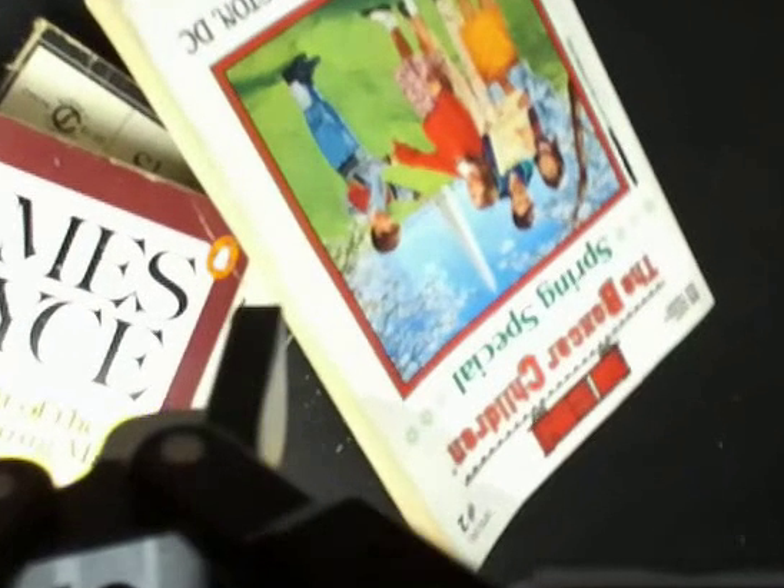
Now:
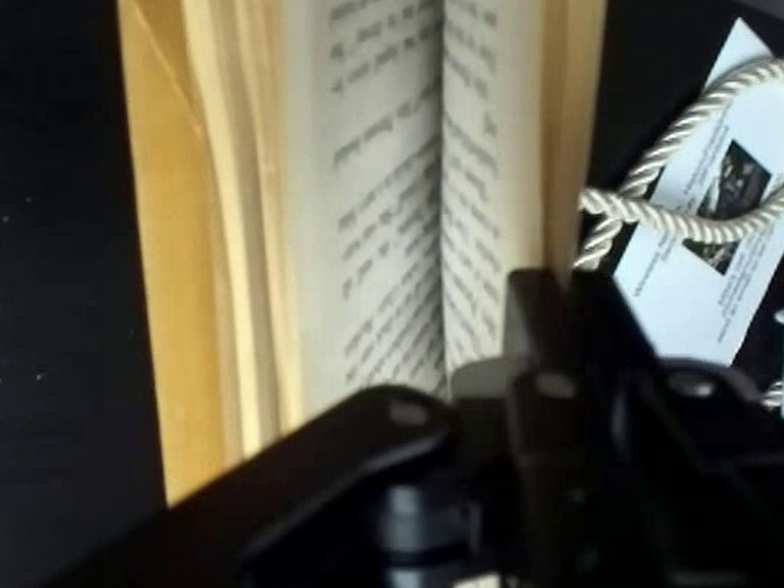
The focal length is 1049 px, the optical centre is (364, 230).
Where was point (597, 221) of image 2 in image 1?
out of view
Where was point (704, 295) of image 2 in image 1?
out of view
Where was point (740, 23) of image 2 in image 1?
out of view
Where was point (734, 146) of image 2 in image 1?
out of view
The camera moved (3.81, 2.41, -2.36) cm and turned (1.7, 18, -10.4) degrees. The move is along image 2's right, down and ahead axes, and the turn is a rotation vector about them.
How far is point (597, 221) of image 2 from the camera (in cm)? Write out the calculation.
Match in image 1: out of view, so can't triangulate
Estimated depth ~ 51.4 cm
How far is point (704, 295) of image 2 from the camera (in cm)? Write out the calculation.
Match in image 1: out of view, so can't triangulate
Estimated depth ~ 58.3 cm
